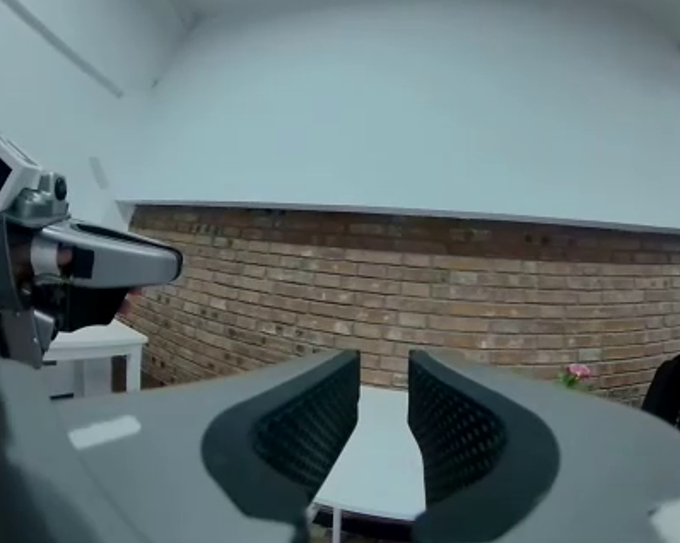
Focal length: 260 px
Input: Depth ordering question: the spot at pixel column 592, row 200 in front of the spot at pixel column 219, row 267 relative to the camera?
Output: yes
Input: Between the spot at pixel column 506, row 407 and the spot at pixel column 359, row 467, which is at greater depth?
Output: the spot at pixel column 359, row 467
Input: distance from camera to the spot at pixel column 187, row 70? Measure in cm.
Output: around 141.4cm
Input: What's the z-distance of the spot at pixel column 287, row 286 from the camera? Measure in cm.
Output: around 113.6cm
